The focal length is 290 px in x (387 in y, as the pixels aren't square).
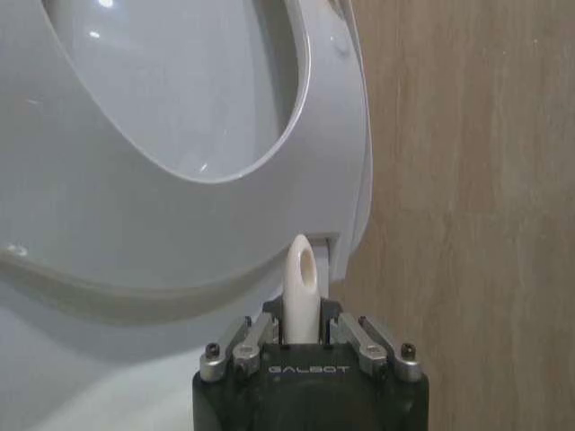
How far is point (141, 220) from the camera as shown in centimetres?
18.7

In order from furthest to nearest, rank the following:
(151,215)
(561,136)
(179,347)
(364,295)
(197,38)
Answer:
(364,295) → (561,136) → (197,38) → (179,347) → (151,215)

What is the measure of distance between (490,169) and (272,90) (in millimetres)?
406

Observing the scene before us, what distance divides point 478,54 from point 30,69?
607 mm

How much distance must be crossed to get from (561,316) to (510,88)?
0.275m

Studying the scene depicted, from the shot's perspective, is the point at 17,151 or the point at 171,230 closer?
the point at 17,151

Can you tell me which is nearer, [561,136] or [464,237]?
[561,136]

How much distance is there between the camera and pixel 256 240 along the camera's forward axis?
0.781 ft

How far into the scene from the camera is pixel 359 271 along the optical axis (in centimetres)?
67.8

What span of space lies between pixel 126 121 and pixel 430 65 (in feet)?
1.818

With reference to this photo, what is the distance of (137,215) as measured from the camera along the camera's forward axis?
185mm

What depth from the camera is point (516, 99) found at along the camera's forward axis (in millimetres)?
464

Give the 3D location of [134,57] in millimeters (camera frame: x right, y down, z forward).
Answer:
(-126, -100, 242)

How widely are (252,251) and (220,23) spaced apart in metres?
0.185

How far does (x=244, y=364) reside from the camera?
4.51 inches

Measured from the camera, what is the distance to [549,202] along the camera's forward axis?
0.433 m

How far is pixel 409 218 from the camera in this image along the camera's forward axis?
1.945 ft

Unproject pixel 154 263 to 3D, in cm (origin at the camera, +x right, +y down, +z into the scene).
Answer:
(-9.1, 2.3, 20.1)

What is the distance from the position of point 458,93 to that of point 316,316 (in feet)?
1.665

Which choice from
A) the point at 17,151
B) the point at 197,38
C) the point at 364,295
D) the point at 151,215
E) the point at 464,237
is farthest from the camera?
the point at 364,295

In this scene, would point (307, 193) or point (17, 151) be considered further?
point (307, 193)

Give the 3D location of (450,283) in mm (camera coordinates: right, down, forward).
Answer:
(304, 90, 534)

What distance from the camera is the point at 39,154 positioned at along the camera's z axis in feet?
0.487
